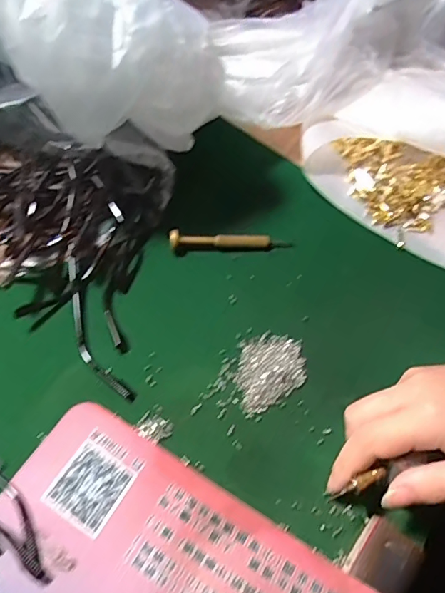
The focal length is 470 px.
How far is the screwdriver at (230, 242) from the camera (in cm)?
35.6
